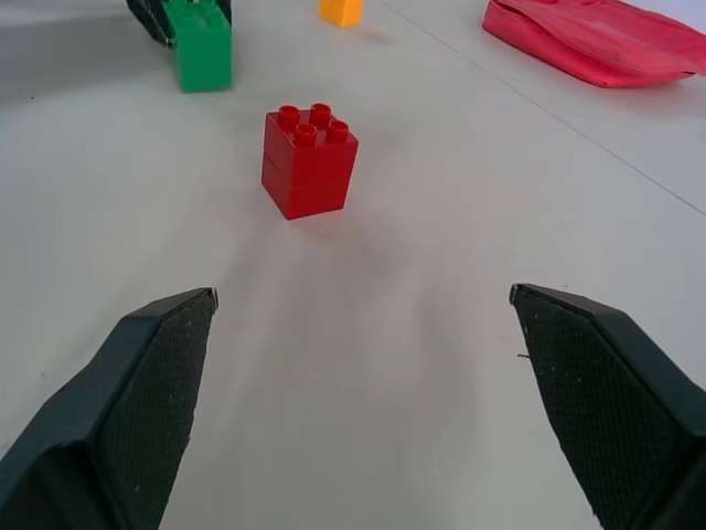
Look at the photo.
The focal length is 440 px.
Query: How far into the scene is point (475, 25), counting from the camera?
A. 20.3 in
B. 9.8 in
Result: A.
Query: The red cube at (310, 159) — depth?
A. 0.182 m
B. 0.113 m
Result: A.
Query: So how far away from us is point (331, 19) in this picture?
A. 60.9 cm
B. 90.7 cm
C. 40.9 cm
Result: C.
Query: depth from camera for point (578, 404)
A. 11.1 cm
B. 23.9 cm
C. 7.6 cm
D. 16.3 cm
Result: C.
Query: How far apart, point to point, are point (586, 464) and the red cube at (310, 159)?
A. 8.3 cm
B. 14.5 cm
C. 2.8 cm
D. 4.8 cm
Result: B.
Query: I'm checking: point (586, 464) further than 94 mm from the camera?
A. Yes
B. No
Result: B.
